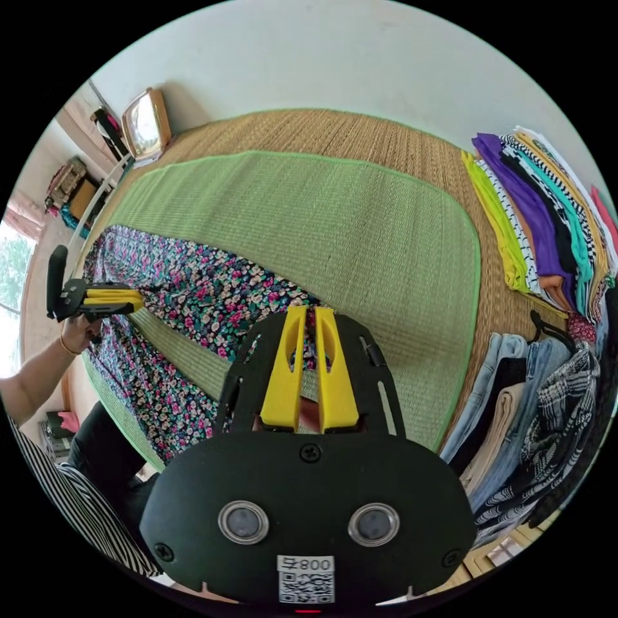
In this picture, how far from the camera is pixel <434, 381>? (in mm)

roughly 176 millimeters

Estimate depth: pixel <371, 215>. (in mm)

roughly 221 millimeters

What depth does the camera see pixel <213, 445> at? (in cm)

roughly 4.3 centimeters

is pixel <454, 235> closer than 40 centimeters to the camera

yes

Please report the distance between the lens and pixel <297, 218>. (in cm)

roughly 23.2 centimeters

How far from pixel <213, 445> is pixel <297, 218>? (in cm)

roughly 25.8 centimeters

